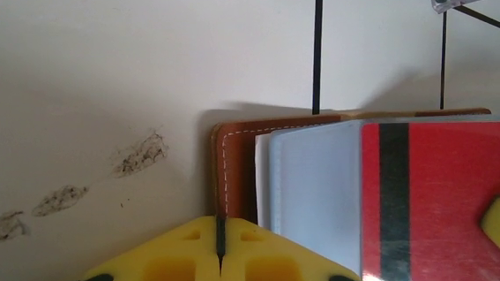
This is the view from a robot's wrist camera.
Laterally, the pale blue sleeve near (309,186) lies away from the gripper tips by 1.2 in to the right.
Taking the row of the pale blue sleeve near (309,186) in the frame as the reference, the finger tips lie below it.
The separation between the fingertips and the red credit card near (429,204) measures 3.4 in.
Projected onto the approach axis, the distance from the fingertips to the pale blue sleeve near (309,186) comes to 0.9 in.
